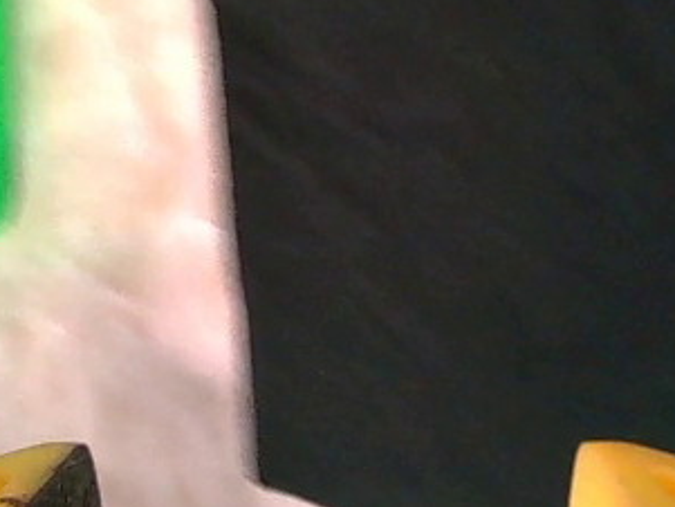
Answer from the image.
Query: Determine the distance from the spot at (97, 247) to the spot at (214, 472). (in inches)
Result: approximately 5.5 inches
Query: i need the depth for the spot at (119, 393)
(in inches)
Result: approximately 17.9 inches
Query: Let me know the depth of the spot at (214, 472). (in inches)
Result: approximately 15.6 inches
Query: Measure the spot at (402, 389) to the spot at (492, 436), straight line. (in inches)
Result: approximately 1.5 inches
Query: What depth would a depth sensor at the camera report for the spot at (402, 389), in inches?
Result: approximately 11.9 inches
